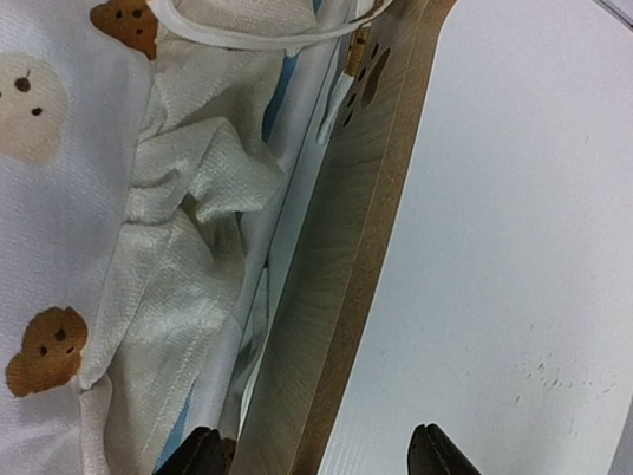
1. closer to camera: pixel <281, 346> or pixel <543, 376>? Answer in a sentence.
Pixel <281, 346> is in front.
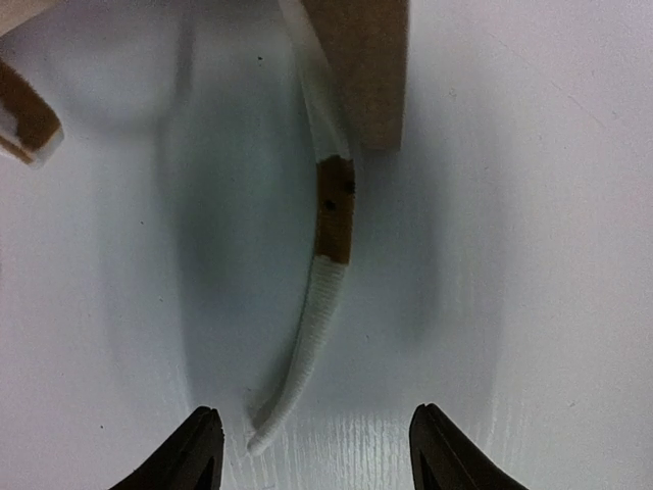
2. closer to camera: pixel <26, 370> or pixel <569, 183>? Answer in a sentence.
Pixel <569, 183> is in front.
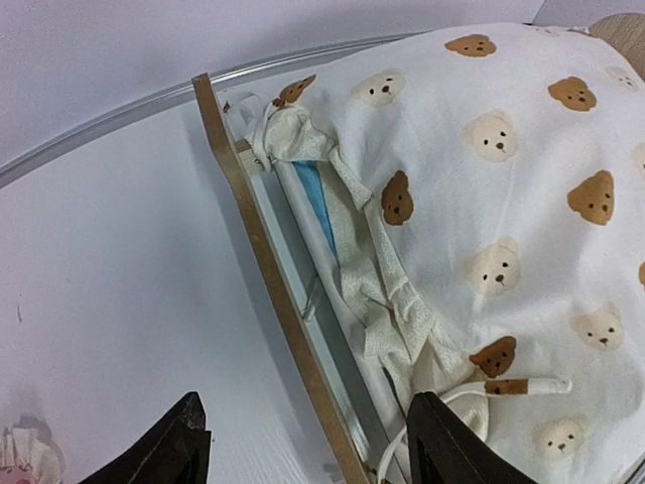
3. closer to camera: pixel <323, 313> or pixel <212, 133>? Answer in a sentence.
Pixel <212, 133> is in front.
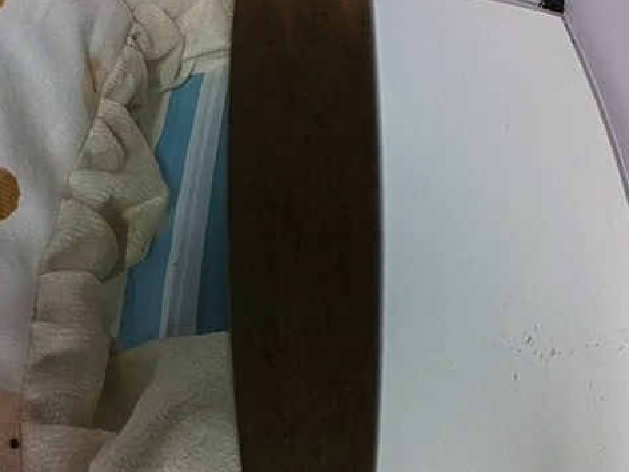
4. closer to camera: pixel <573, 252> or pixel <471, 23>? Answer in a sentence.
Pixel <573, 252> is in front.
